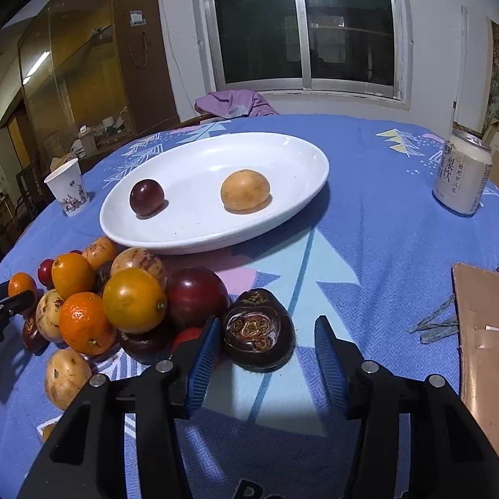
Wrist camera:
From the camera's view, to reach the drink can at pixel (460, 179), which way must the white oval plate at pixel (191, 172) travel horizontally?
Right.
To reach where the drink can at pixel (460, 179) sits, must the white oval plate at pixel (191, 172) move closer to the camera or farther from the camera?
Closer.
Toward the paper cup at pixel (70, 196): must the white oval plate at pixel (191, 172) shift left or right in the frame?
Left.
